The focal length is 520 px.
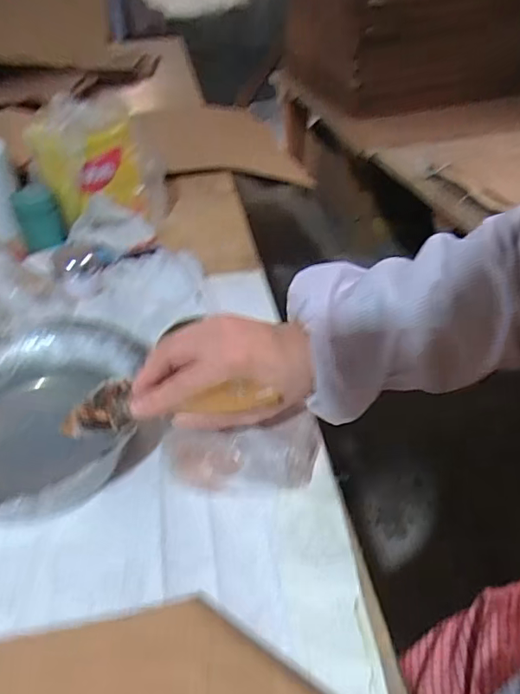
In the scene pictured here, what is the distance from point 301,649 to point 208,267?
52.8 centimetres

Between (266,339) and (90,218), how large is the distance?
19.91 inches

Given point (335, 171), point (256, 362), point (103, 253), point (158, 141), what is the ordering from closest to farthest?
point (256, 362), point (103, 253), point (158, 141), point (335, 171)

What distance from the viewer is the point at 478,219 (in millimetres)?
1175

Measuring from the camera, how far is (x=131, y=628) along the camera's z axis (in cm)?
35.2

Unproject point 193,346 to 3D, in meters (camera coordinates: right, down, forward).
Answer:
(-0.046, 0.000, 0.358)

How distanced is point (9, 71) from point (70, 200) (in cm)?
86.7

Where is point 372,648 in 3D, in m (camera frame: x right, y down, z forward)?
(0.077, 0.205, 0.349)

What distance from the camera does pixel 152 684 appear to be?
1.050 ft

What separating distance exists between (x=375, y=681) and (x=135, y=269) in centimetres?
52.3

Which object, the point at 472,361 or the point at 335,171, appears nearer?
the point at 472,361

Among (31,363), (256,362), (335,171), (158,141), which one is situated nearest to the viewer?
(256,362)

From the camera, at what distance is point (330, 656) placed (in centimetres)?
34.5

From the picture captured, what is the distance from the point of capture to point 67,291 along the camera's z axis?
0.677 meters

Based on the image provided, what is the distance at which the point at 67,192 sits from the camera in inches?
30.31

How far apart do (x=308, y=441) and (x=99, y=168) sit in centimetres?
54.3

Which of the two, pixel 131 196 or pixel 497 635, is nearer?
pixel 497 635

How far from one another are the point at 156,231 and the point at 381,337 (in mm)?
589

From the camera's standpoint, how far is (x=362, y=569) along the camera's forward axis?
0.396 m

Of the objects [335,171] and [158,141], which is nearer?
[158,141]

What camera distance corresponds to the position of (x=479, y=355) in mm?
387

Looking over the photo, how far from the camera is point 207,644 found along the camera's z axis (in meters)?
0.336

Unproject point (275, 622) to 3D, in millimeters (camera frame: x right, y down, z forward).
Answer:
(11, 196, 366)
